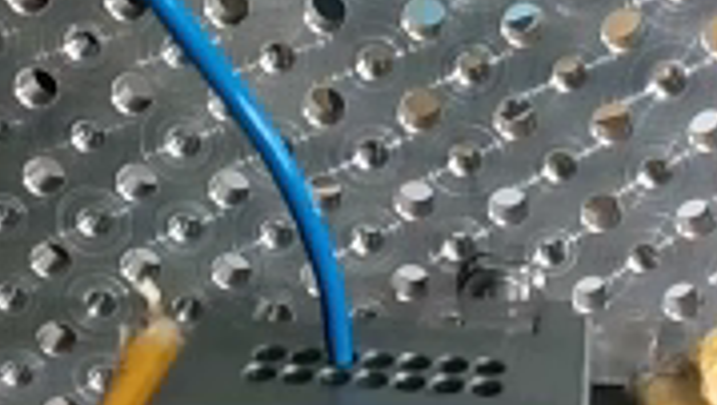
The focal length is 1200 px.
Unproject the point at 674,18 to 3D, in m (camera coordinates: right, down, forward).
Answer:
(0.063, -0.037, 0.239)

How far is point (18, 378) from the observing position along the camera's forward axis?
0.288m

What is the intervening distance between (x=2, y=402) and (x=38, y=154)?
0.065 meters

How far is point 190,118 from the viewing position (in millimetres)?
257

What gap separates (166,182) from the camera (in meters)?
0.263

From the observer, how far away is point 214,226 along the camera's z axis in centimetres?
26.7

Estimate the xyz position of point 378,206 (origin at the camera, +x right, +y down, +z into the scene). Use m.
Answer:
(0.004, 0.001, 0.261)

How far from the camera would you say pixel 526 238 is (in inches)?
10.28

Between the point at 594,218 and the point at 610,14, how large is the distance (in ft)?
0.151

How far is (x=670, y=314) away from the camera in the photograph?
266mm

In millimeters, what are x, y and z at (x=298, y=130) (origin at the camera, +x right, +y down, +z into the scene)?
(-13, -15, 256)

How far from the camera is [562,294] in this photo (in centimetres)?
26.6

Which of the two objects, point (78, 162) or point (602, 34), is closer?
point (602, 34)

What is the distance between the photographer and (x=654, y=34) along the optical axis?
24.1cm

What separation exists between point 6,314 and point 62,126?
4.9 cm

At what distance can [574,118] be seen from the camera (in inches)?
9.81

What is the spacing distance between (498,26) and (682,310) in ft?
0.258

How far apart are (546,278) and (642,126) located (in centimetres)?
4.1
